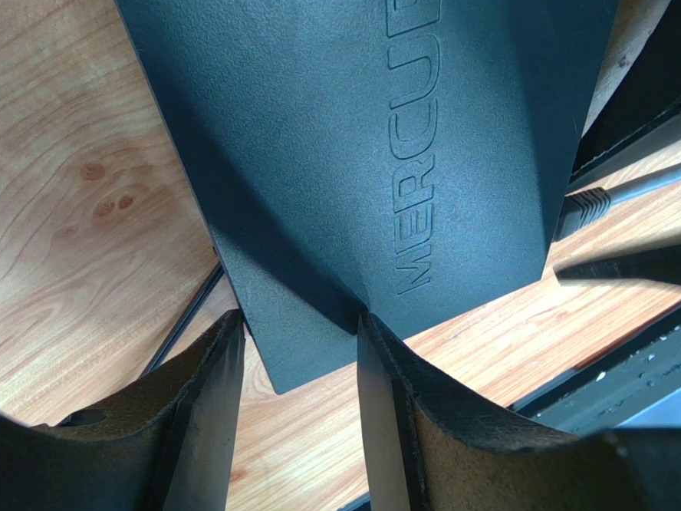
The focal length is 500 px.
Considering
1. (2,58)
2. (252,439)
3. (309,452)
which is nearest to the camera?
(2,58)

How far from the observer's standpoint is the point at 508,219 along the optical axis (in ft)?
0.480

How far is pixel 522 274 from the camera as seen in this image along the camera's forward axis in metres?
0.170

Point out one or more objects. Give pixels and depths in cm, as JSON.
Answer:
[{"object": "switch", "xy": [381, 130], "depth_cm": 10.7}]

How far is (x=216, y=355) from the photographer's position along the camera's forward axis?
10.2cm

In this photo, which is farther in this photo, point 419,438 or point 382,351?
point 382,351

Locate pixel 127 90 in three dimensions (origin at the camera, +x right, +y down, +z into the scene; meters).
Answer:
(-0.046, -0.036, 0.104)

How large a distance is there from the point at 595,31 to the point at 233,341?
0.350ft

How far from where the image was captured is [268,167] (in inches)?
4.02

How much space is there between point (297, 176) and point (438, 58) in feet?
0.121

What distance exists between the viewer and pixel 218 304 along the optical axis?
0.158 metres

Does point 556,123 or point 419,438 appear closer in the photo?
point 419,438

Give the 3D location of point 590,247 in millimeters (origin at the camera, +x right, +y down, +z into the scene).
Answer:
(111, -4, 230)

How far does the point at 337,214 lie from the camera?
11.8 cm

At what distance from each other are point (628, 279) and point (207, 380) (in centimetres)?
12.2

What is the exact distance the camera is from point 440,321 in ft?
0.553

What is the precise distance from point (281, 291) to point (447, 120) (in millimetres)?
57

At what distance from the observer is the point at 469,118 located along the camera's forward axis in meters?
0.115
